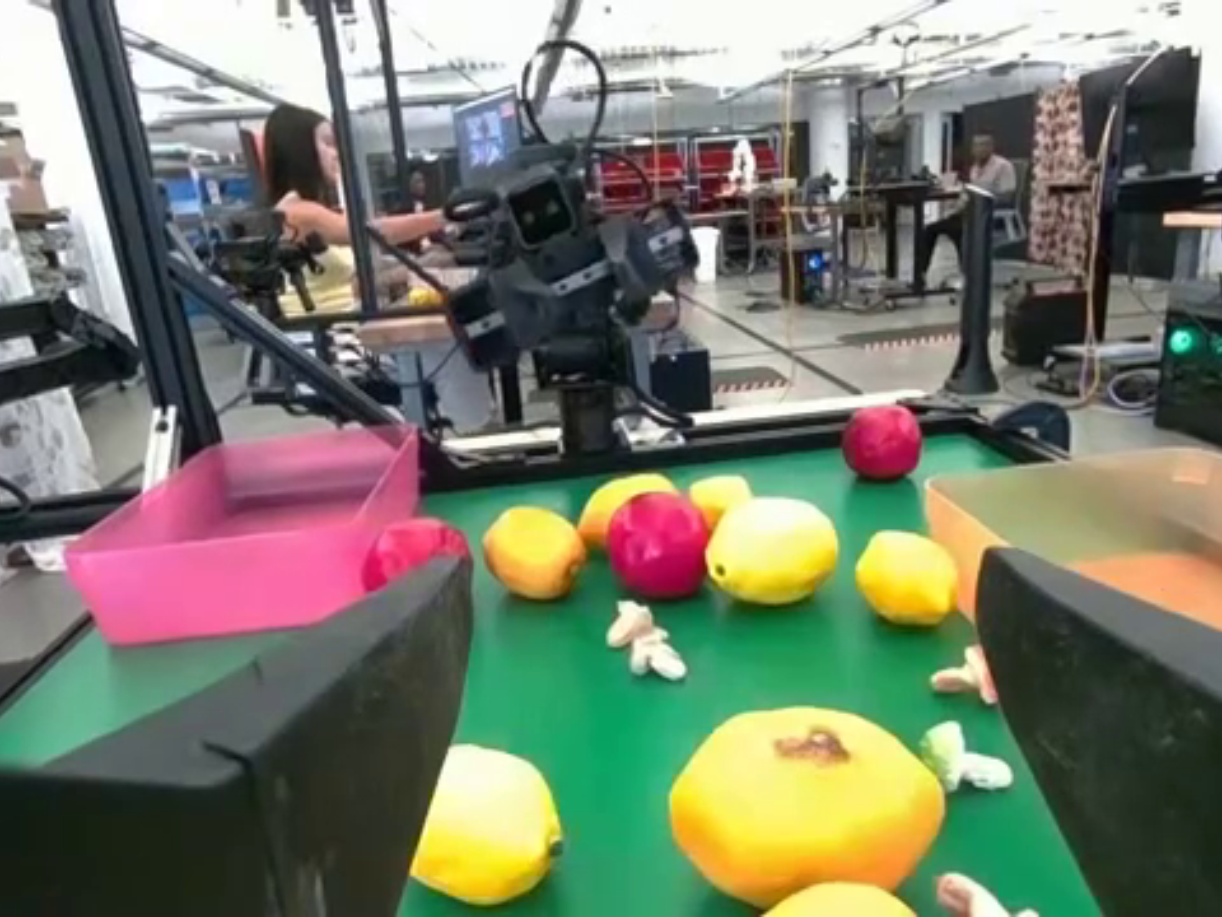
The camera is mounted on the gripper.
Q: In the OpenGL convention, where the camera looks down the negative z axis, which object has a z value nearer to zero, the yellow-orange oval fruit at (x=803, y=793) or the yellow oval toy lemon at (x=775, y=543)?
(1) the yellow oval toy lemon
(2) the yellow-orange oval fruit
A: (2)
Q: If the yellow-orange oval fruit at (x=803, y=793) were perfectly sharp in this shot, would any blur on the yellow oval toy lemon come from it being in front of the focus or behind the focus?
(1) in front of the focus
(2) behind the focus
A: (2)
Q: If your eyes travel down the frame, which of the yellow-orange oval fruit at (x=803, y=793) or the red round fruit at (x=658, y=526) is the final one they meet?
(1) the yellow-orange oval fruit
(2) the red round fruit
A: (1)
Q: Would shoving the yellow-orange oval fruit at (x=803, y=793) rightward bring it closer to the middle of the picture?
(1) yes
(2) no
A: (2)
